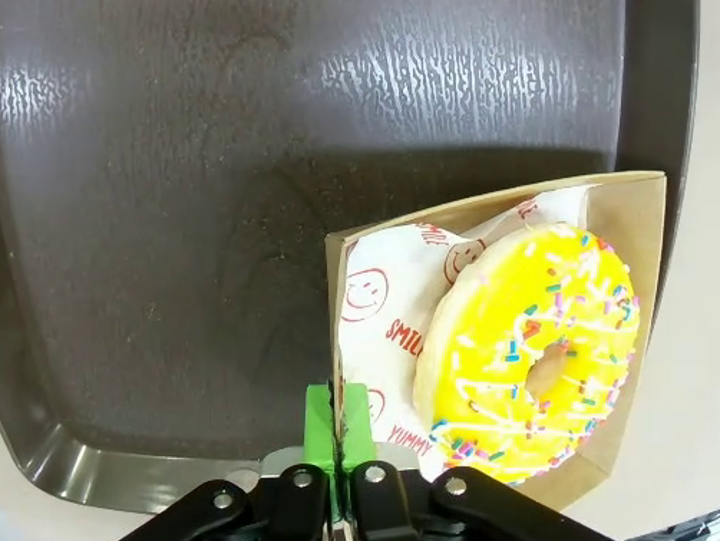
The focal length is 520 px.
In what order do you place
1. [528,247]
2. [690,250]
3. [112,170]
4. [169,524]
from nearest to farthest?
[169,524]
[528,247]
[112,170]
[690,250]

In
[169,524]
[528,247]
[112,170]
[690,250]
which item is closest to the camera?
[169,524]

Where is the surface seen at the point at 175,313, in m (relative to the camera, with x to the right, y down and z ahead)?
(-0.074, 0.018, 0.201)

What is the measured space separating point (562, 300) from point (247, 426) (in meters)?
0.148

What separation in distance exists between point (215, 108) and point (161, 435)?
0.154m

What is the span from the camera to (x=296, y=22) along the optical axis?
160 mm

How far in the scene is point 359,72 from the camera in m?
0.168

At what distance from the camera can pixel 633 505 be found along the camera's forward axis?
0.935 ft

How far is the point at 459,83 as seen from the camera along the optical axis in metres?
0.172

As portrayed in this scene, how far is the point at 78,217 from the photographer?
0.182m

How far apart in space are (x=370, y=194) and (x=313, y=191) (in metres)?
0.021

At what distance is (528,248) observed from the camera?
0.153 m

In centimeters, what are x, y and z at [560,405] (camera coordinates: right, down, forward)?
(7.3, 4.9, 17.6)

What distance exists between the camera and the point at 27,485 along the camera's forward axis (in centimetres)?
24.4

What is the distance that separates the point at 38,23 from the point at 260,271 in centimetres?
13.0

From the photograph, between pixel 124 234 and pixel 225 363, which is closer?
pixel 124 234

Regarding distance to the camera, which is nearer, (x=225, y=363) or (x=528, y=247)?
(x=528, y=247)

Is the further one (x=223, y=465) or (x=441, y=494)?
(x=223, y=465)

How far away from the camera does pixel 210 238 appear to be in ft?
0.621

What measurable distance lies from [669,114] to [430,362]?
126 millimetres

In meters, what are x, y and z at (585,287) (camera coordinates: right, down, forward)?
(0.076, 0.006, 0.164)

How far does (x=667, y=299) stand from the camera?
22.0 centimetres

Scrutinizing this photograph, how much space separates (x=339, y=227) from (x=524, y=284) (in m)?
0.071
